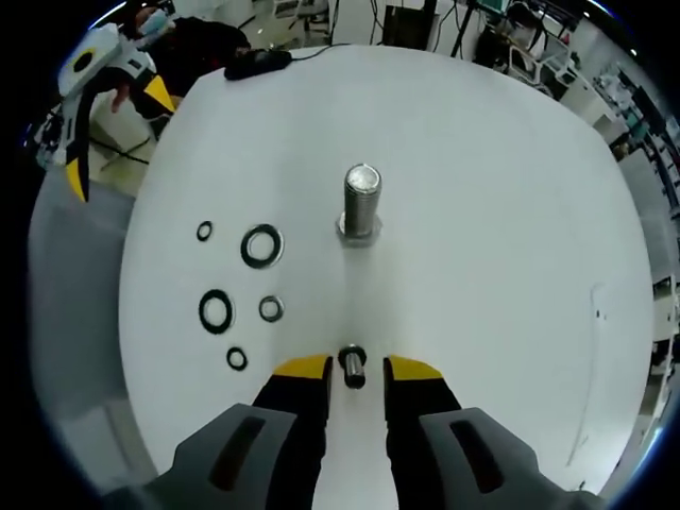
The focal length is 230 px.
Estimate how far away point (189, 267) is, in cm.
15.9
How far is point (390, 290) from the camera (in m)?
0.156
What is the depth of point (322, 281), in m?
0.157
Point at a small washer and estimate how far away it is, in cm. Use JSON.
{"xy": [274, 300], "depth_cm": 15.3}
